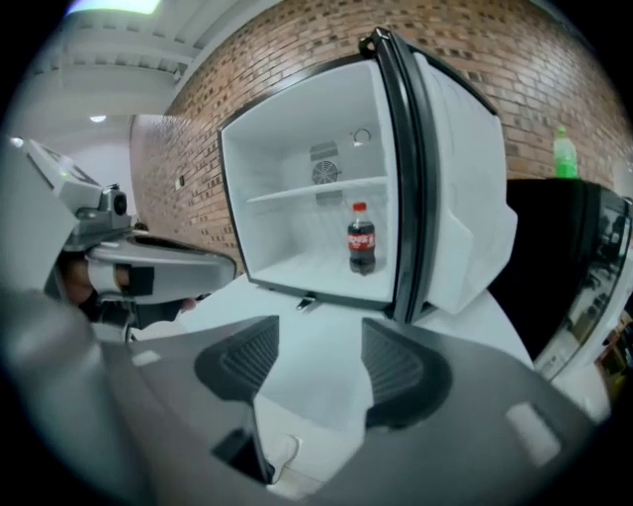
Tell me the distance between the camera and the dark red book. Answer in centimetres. This photo doesn't show any dark red book.
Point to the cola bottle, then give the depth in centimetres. 361,238, 29.8 centimetres
